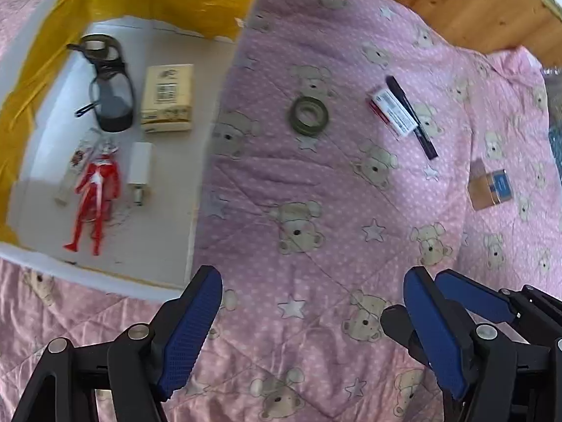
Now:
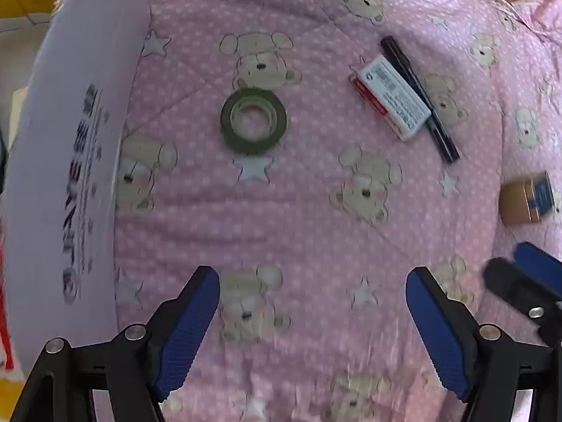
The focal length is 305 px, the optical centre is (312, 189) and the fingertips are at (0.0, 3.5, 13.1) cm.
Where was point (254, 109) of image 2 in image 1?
[308, 110]
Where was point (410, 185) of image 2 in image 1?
[403, 169]
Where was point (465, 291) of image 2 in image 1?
[445, 246]
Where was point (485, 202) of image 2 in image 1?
[457, 188]
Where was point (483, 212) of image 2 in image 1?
[456, 193]
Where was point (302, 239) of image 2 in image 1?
[334, 189]
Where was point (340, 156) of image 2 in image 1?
[359, 144]
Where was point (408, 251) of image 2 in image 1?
[402, 211]
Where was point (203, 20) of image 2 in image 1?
[278, 52]
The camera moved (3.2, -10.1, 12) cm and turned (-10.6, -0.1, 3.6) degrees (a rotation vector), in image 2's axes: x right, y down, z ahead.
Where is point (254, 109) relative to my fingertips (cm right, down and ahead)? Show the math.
Match in image 1: (308, 110)
Lens distortion: small
Corrected for the turn = (308, 110) rotated by (10.6, 0.1, -3.6) degrees = (301, 46)
Parallax in y = 46 - 109 = -63 px
Pixels from centre = 46 - 189 = -143 px
Depth = (focal length * move down - pixels from centre * move ahead) / parallax = (305 * (-10.1) - (-143) * 12) / (-63) = (-3080.5 - (-1716)) / (-63) = -1364.5 / (-63) = 21.7 cm
Right of the camera ≈ -4.3 cm
Down from the camera ≈ -5.8 cm
Offset = (right, down, depth) - fingertips = (-4.3, -5.8, 21.7) - (0.0, 3.5, 13.1) = (-4.3, -9.3, 8.6) cm
Between the fingers? no
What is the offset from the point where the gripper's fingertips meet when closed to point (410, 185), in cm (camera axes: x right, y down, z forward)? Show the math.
Match in image 1: (403, 169)
Lens distortion: small
Corrected for the turn = (403, 169) rotated by (10.6, 0.1, -3.6) degrees = (403, 105)
Parallax in y = 105 - 185 = -80 px
Pixels from centre = 105 - 189 = -84 px
Depth = (focal length * move down - pixels from centre * move ahead) / parallax = (305 * (-10.1) - (-84) * 12) / (-80) = (-3080.5 - (-1008)) / (-80) = -2072.5 / (-80) = 25.9 cm
Right of the camera ≈ 8.7 cm
Down from the camera ≈ -0.3 cm
Offset = (right, down, depth) - fingertips = (8.7, -0.3, 25.9) - (0.0, 3.5, 13.1) = (8.7, -3.8, 12.8) cm
Between the fingers? no
